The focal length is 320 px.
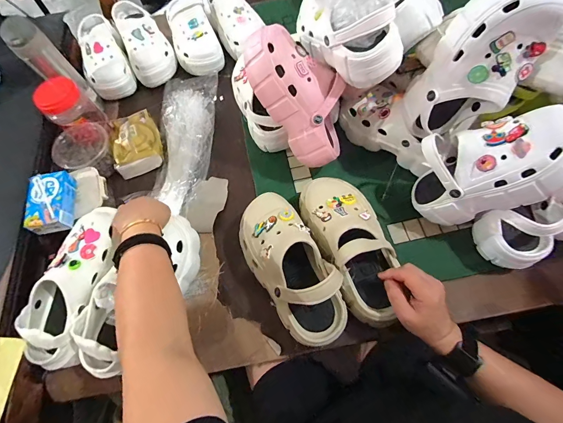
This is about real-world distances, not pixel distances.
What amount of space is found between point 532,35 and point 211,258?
23.40 inches

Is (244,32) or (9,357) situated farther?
(244,32)

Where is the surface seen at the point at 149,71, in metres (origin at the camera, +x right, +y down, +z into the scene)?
(-0.320, -0.338, 0.772)

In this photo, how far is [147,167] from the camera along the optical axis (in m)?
0.68

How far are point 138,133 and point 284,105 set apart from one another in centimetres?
33.8

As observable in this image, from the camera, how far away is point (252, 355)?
0.53m

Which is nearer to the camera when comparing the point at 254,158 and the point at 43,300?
the point at 43,300

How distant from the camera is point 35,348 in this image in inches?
19.83

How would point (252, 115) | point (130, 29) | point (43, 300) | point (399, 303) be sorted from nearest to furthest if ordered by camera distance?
1. point (399, 303)
2. point (43, 300)
3. point (252, 115)
4. point (130, 29)

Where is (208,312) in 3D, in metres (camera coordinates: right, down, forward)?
(-0.130, 0.179, 0.566)

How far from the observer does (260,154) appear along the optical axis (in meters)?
0.69

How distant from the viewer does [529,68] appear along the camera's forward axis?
1.449 ft

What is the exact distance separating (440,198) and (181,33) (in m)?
0.69

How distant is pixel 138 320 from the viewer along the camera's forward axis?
34.2cm

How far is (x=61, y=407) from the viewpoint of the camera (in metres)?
0.59

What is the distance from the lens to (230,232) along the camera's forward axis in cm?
62.9

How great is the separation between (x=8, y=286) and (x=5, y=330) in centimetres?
7.3

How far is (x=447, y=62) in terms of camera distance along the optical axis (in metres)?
0.46

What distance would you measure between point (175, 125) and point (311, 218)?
40.0 centimetres

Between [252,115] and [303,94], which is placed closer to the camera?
[303,94]

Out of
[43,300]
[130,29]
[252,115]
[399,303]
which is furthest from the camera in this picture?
[130,29]

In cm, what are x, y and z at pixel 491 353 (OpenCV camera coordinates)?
(28.9, 19.6, 43.9)

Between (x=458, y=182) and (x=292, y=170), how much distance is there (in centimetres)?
31.4
